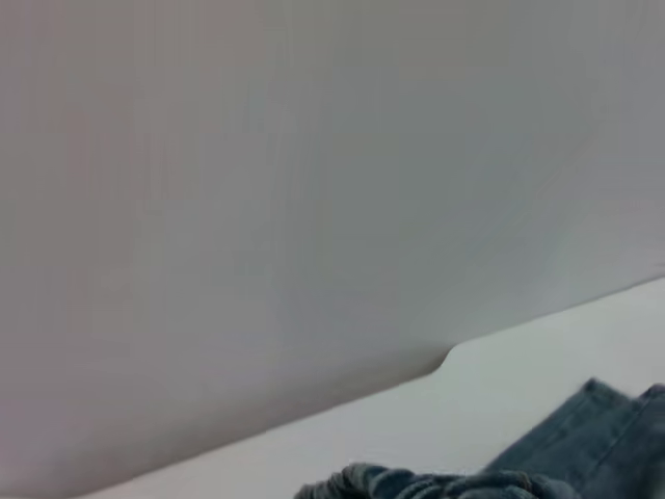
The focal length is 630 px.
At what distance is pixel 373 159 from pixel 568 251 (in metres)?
0.273

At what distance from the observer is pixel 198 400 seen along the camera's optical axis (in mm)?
465

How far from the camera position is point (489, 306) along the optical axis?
1.944 feet

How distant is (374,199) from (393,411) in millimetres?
174

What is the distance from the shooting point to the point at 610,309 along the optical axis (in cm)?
65.7

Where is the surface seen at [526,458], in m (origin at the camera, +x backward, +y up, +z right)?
(-0.471, -0.153, 0.148)

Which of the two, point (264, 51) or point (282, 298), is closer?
point (264, 51)

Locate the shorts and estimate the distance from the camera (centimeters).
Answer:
[582,447], 48.5 centimeters

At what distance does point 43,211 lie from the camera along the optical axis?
0.341 metres

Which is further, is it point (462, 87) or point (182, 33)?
point (462, 87)

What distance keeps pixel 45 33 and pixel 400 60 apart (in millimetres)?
211

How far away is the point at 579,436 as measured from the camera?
1.626ft

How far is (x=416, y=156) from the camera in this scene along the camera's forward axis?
1.497 ft

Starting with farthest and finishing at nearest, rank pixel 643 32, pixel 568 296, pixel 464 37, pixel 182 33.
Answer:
pixel 568 296 → pixel 643 32 → pixel 464 37 → pixel 182 33

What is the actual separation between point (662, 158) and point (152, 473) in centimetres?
53.2

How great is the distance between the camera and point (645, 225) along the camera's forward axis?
65.7 centimetres

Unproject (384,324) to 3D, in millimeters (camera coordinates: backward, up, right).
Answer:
(-531, -61, 50)

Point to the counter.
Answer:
[457, 415]

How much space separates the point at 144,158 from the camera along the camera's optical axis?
0.356 meters
